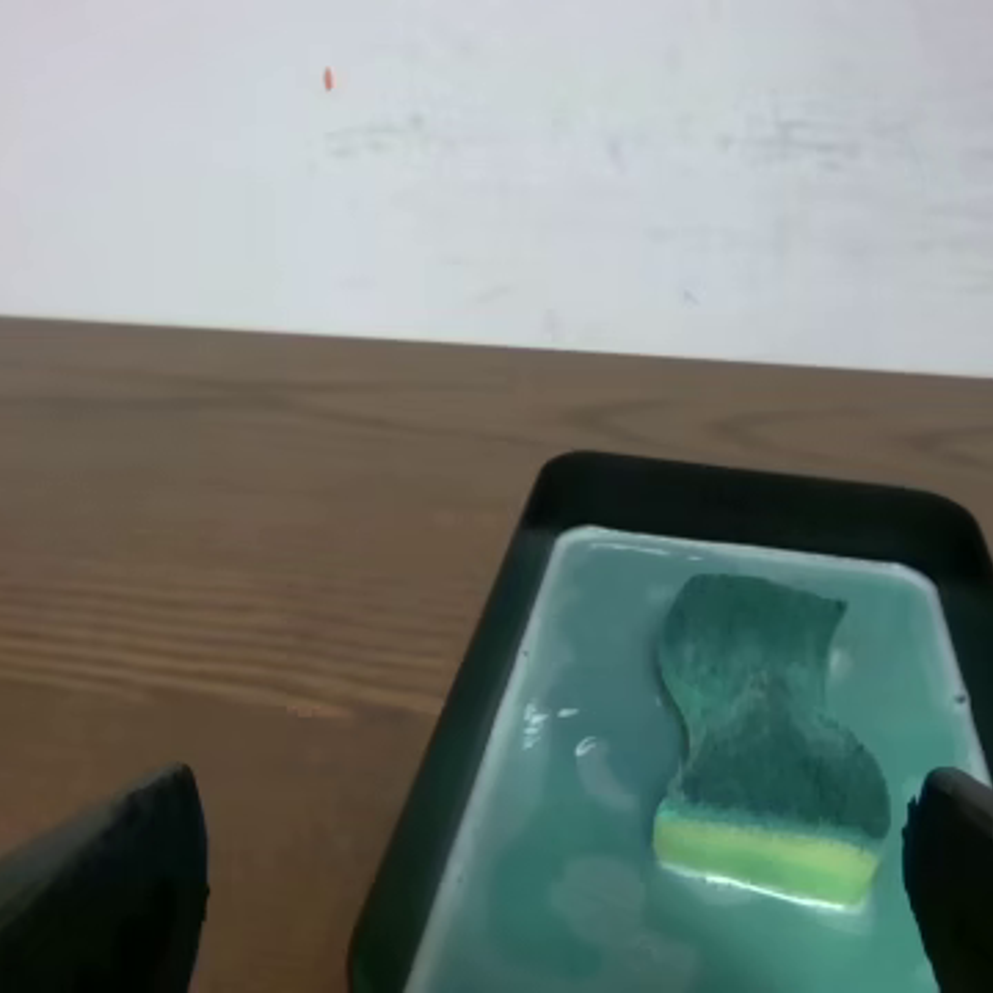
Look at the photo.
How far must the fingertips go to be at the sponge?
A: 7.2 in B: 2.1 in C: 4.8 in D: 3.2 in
A
